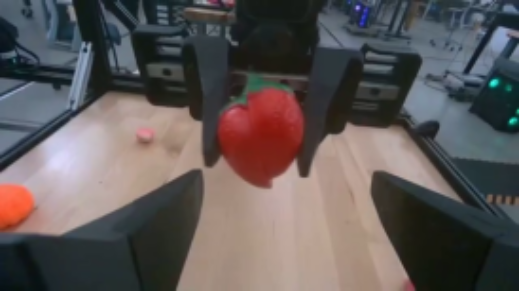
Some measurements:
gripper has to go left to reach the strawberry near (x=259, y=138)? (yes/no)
Yes

